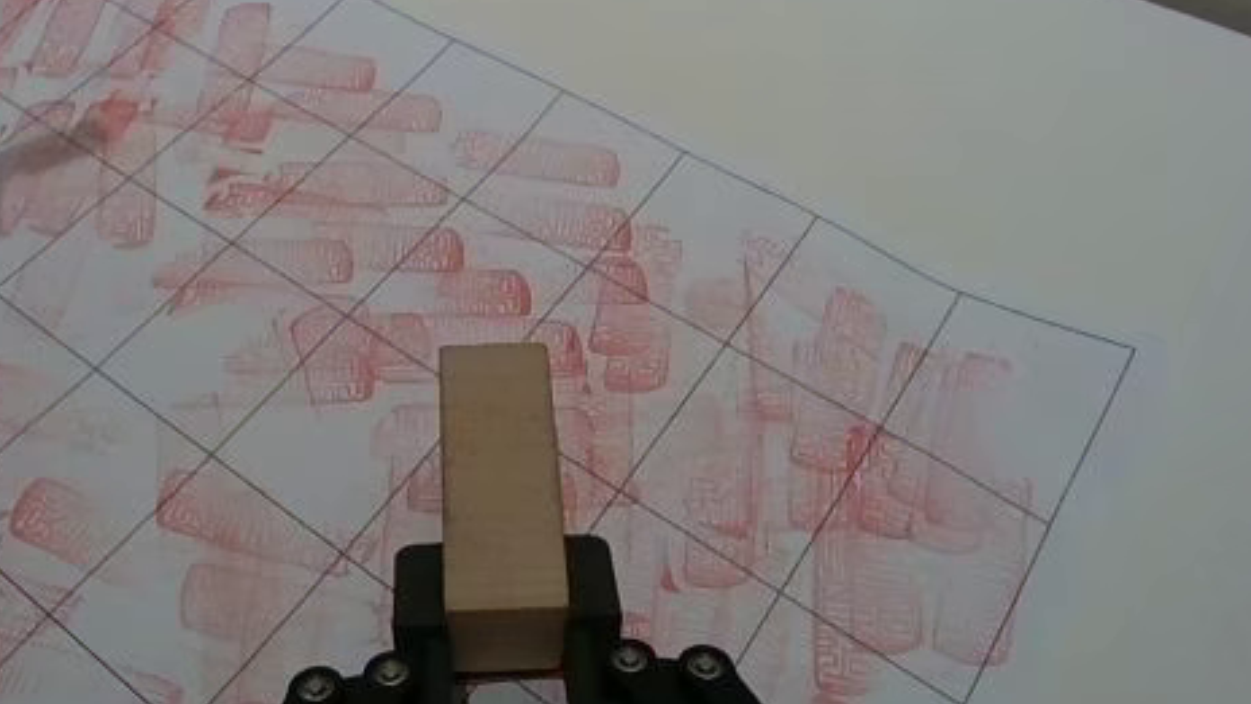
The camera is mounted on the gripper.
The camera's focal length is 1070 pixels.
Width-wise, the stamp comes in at 19 mm.
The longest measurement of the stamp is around 54 mm.
